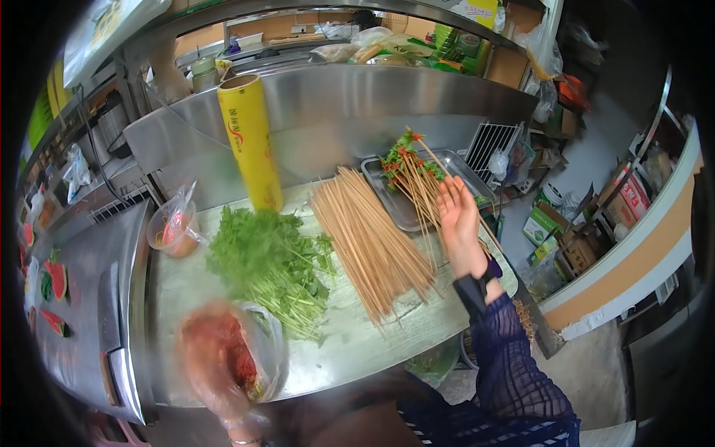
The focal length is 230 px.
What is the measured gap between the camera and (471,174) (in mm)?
747

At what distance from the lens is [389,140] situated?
2.244 ft

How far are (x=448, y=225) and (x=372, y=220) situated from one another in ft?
0.70

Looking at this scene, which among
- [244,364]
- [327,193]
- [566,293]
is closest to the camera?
[244,364]

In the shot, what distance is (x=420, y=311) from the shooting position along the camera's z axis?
469mm

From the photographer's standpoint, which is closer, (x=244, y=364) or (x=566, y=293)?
(x=244, y=364)

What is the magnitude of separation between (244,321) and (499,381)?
1.351ft

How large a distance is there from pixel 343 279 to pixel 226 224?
0.31 metres

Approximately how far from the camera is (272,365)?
12.79 inches

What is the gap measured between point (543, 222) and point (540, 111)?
974 mm

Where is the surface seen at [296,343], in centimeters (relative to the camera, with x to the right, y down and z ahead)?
(-13.1, 23.3, 39.8)

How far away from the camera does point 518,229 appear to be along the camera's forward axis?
1760mm

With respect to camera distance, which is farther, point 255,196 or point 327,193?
point 327,193

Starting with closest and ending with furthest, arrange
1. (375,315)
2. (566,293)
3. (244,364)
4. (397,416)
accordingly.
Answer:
(397,416) < (244,364) < (375,315) < (566,293)

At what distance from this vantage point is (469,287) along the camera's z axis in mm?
317

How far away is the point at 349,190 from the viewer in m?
0.63

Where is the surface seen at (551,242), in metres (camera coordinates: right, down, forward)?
(1.444, 0.126, 1.294)

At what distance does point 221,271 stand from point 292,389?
30.4 centimetres

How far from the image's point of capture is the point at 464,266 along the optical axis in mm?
354

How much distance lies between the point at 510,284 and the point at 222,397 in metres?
0.69

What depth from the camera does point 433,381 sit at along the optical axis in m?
0.61

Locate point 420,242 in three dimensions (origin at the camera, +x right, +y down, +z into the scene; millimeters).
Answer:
(151, 42, 573)

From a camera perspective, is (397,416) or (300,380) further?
(300,380)
